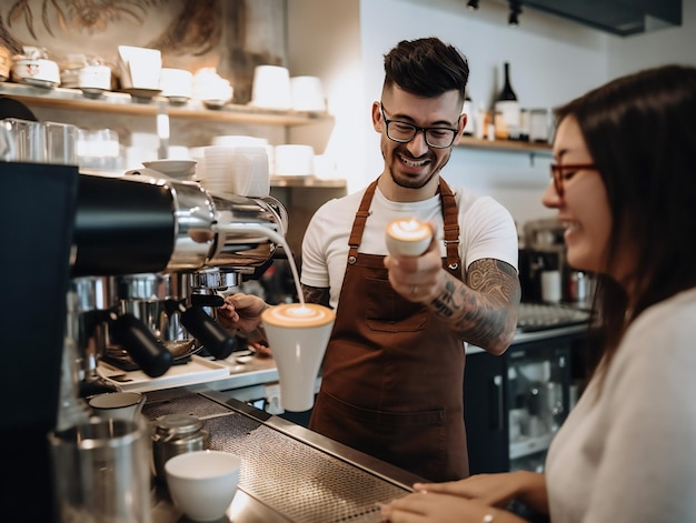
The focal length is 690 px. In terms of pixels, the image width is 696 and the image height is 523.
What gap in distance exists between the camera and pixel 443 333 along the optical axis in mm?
1772

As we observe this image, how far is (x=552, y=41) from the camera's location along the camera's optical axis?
4.34 m

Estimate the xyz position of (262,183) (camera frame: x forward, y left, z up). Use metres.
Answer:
(1.39, 0.17, 0.16)

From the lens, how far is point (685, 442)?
82cm

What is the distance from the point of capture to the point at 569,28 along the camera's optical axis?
447 centimetres

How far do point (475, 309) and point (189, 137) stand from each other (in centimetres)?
222

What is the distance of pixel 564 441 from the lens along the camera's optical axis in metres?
0.99

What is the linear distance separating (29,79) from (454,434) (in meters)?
1.93

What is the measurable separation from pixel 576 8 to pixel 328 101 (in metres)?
1.41

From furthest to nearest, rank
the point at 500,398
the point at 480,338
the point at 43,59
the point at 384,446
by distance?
the point at 500,398 > the point at 43,59 > the point at 384,446 > the point at 480,338

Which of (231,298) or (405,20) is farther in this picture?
(405,20)

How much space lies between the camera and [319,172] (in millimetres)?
3219

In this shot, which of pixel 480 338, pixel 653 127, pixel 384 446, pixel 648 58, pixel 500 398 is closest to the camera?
pixel 653 127

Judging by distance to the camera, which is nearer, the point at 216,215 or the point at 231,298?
the point at 216,215

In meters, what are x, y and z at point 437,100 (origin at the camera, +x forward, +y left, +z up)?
(1.75, -0.23, 0.41)

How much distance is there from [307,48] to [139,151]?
1006mm

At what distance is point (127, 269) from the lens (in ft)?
3.37

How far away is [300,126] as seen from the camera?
355 centimetres

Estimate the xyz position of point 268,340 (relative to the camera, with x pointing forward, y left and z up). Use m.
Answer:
(1.04, 0.12, -0.12)

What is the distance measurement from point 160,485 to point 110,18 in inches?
96.0

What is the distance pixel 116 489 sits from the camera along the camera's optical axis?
888 millimetres

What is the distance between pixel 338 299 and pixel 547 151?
9.13ft

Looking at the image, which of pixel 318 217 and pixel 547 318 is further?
pixel 547 318
